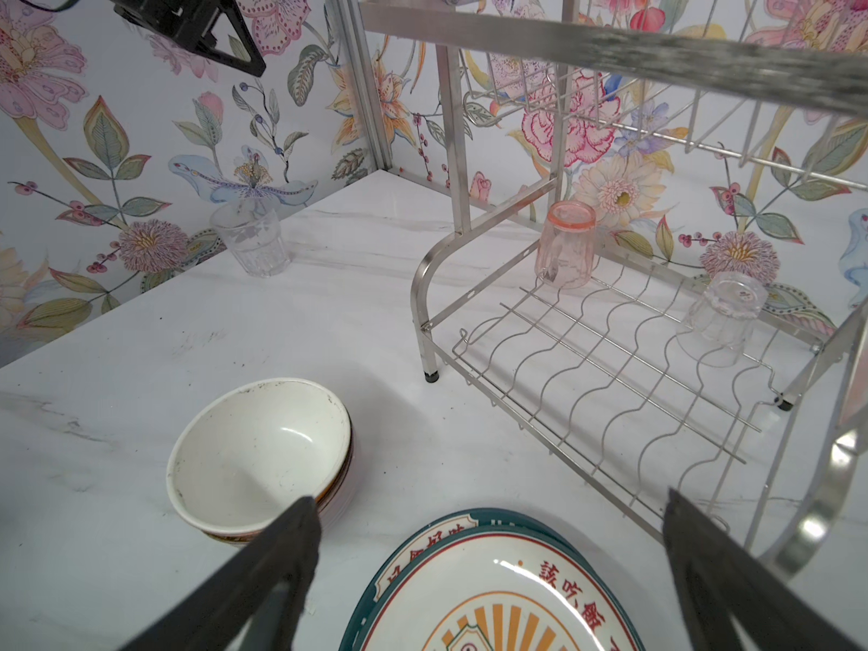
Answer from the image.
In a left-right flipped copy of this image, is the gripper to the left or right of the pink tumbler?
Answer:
right
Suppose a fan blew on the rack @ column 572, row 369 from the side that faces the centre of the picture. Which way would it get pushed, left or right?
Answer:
right
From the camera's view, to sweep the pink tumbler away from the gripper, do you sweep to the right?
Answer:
yes
